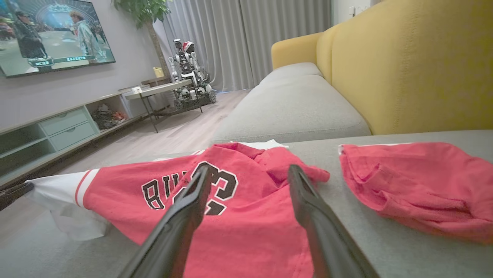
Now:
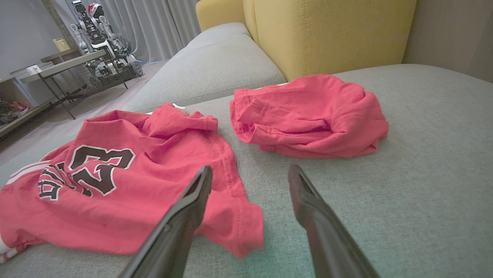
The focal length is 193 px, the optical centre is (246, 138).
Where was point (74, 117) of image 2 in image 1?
[157, 131]
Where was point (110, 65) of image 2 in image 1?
[192, 91]
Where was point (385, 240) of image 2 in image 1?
out of view
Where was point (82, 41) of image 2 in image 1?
[174, 71]
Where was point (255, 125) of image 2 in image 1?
[384, 193]
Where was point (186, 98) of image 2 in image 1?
[267, 135]
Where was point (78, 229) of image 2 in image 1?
[207, 255]
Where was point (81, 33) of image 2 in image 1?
[175, 64]
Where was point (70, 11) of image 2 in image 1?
[169, 46]
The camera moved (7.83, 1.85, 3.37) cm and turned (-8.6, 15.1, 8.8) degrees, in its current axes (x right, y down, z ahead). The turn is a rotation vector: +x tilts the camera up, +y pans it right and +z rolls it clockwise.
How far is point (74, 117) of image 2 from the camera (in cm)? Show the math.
Same point in image 1: (157, 131)
Lens distortion: too large to triangulate
Estimated depth ≈ 168.1 cm
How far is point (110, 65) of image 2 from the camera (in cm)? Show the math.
Same point in image 1: (192, 91)
Lens distortion: small
Without the rotation = (192, 91) rotated by (8.6, -15.1, -8.8) degrees = (116, 65)
Disparity in x = 116 - 110 = 6 px, too small to triangulate
Estimated depth ≈ 230.5 cm
